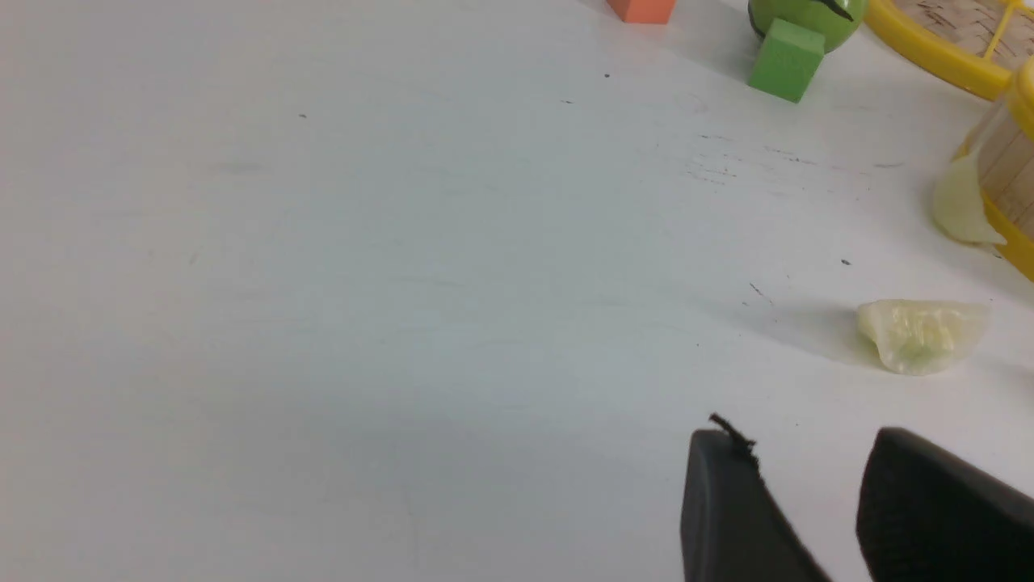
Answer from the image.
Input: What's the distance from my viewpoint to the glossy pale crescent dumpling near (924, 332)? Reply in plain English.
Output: From where the picture was taken, the glossy pale crescent dumpling near (924, 332) is about 30.9cm away.
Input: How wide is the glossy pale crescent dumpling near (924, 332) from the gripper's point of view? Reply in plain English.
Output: The glossy pale crescent dumpling near (924, 332) has a width of 3.2cm.
